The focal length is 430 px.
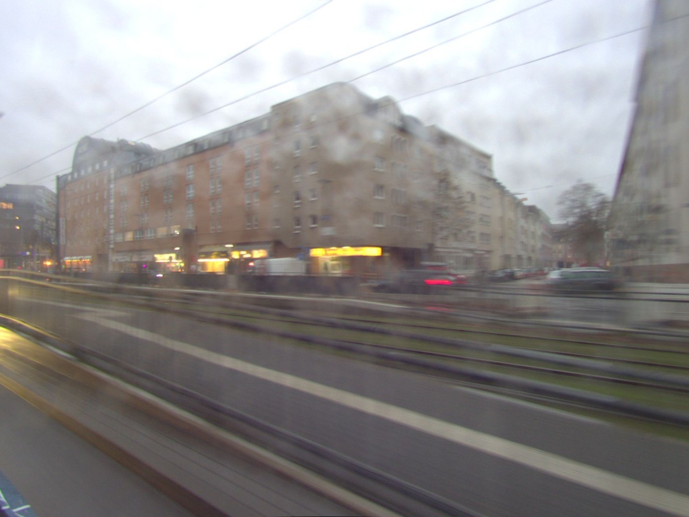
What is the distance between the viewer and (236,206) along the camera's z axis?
5409cm

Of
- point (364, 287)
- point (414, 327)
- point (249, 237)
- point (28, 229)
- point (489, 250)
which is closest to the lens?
point (414, 327)

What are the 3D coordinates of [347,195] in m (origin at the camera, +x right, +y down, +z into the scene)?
(0.27, -5.98, 41.95)

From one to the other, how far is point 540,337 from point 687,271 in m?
14.8

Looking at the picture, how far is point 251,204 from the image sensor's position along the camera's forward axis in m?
52.2

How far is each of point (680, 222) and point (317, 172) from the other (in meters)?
31.2

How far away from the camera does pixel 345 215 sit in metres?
42.1

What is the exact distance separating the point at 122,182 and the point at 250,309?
7027cm

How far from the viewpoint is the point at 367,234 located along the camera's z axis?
1623 inches

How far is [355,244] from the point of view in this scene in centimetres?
4120

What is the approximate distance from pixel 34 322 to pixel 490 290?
1150 centimetres

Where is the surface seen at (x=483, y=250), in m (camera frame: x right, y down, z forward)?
(21.22, -1.12, 66.63)

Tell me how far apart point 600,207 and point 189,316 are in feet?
169

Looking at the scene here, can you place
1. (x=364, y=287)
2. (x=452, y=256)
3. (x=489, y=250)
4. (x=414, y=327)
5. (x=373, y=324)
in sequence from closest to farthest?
1. (x=414, y=327)
2. (x=373, y=324)
3. (x=364, y=287)
4. (x=452, y=256)
5. (x=489, y=250)

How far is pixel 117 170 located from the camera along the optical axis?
77872 millimetres

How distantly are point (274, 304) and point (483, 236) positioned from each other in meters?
56.3

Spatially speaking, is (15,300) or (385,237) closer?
(15,300)

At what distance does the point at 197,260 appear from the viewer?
6229cm

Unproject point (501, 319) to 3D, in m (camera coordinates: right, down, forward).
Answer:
(4.34, 1.65, 12.14)

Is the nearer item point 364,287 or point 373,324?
point 373,324

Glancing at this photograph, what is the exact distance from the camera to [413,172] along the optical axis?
1893 inches

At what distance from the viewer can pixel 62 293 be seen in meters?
27.1

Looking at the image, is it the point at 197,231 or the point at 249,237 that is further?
the point at 197,231
